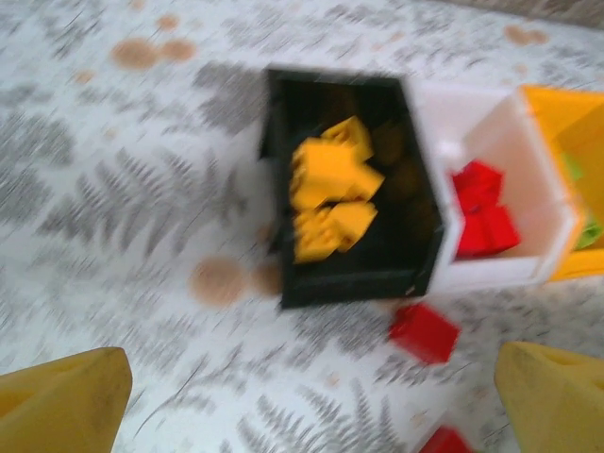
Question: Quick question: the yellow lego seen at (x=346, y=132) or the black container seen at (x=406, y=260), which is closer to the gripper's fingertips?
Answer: black container

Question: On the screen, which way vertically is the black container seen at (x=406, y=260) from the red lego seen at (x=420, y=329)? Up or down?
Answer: up

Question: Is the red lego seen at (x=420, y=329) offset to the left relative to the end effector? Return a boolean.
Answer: false

